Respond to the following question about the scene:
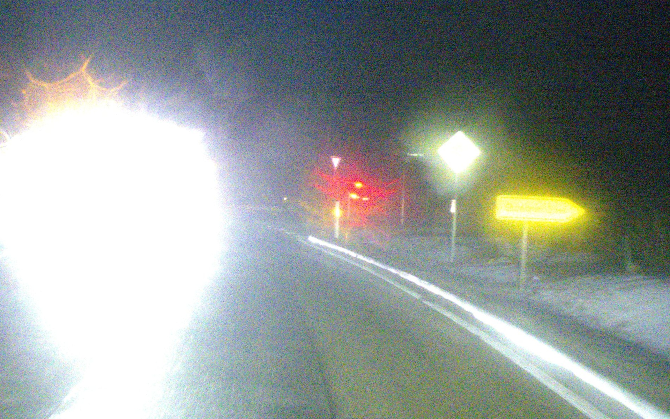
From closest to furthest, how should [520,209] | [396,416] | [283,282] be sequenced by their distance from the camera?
[396,416] < [520,209] < [283,282]

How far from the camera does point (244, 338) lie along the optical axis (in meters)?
12.2

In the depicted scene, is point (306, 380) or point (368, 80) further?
point (368, 80)

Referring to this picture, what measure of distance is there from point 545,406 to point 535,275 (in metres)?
14.7

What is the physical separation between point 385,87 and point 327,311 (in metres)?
9.39

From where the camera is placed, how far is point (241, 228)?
77.2 meters

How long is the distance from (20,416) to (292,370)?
2.72 m

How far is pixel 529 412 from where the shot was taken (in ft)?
27.2

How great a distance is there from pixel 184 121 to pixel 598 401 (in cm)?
6938

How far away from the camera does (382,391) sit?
911 cm

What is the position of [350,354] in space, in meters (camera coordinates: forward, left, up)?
(11.09, -0.17, -1.37)

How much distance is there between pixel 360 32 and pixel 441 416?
1572 centimetres

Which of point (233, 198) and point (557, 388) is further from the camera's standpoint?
point (233, 198)

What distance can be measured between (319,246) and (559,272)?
9.39m

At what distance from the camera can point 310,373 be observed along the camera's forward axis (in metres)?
9.87

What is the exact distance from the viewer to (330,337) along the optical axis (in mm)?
12638

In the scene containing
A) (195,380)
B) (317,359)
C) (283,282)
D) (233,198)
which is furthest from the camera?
(233,198)

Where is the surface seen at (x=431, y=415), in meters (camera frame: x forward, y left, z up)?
(8.18, -0.68, -1.43)

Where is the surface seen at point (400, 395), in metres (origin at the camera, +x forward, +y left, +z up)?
(9.04, -0.51, -1.43)

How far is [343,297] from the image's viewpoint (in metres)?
17.1

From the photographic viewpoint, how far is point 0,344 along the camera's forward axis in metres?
11.7

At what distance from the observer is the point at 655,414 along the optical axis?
7856 millimetres
